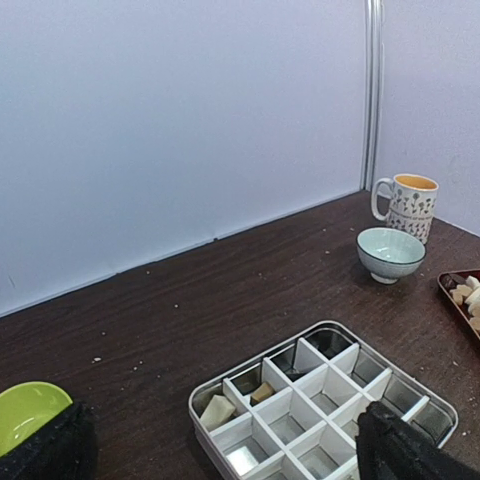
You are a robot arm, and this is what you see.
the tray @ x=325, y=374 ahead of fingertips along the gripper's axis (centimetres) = 16.7
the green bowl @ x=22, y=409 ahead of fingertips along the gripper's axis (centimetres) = 12.5
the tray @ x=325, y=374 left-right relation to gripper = right
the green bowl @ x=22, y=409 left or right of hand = left
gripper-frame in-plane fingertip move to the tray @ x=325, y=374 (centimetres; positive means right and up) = 9.7, -15.1
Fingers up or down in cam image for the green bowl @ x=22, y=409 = down
